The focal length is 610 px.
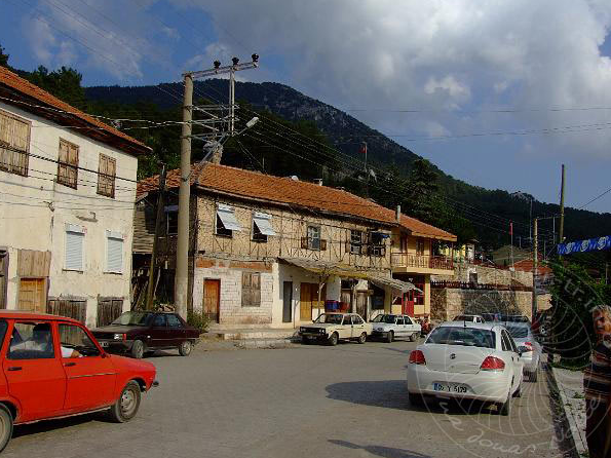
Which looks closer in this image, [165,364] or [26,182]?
[165,364]

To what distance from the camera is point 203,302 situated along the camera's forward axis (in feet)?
96.0

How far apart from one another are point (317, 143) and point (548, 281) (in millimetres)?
49434

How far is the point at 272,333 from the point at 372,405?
59.5 ft

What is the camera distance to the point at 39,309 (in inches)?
832

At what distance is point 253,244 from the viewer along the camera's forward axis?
105 feet

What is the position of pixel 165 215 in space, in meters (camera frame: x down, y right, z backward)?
(-0.71, -7.19, -31.34)

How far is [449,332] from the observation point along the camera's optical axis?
446 inches

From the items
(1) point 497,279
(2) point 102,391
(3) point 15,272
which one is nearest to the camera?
(2) point 102,391

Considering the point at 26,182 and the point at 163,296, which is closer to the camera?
the point at 26,182

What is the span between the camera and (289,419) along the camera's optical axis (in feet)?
30.9

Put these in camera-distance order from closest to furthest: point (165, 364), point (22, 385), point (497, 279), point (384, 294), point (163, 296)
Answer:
point (22, 385) < point (165, 364) < point (163, 296) < point (384, 294) < point (497, 279)

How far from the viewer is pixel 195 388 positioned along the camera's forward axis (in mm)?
12251

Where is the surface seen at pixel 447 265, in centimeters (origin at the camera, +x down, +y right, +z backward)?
(281, 1092, -4706)

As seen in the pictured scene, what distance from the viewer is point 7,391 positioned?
680 centimetres

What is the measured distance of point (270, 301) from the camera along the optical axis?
3258cm

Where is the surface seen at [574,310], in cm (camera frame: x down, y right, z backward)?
(260, 855, -1942)

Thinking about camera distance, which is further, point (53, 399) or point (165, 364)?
point (165, 364)

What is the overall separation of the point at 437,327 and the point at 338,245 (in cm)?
2647

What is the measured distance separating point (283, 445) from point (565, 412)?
5632mm

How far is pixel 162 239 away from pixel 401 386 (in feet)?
65.0

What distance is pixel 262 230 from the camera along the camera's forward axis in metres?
32.0

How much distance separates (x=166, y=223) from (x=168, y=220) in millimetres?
221
